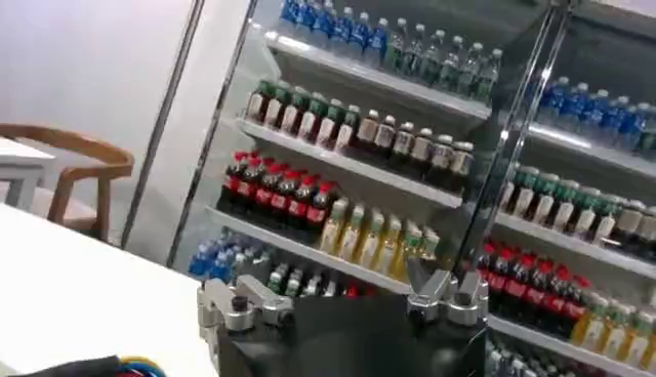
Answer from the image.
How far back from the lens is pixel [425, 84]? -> Approximately 1.269 m.
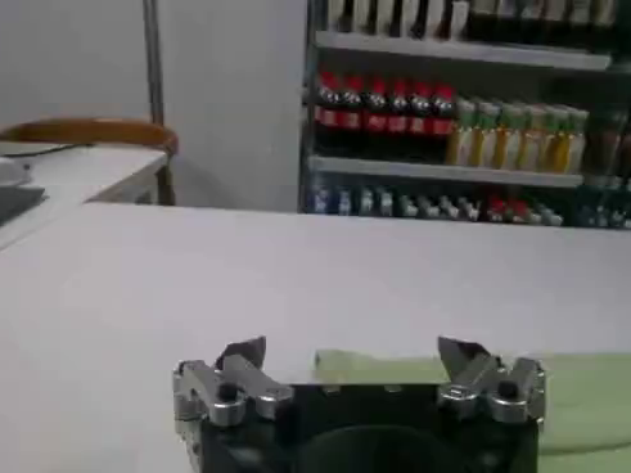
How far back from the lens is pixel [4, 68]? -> Approximately 1.781 m.
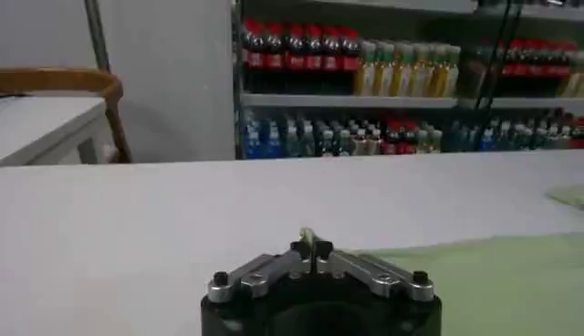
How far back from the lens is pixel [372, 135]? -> Approximately 1.263 m.
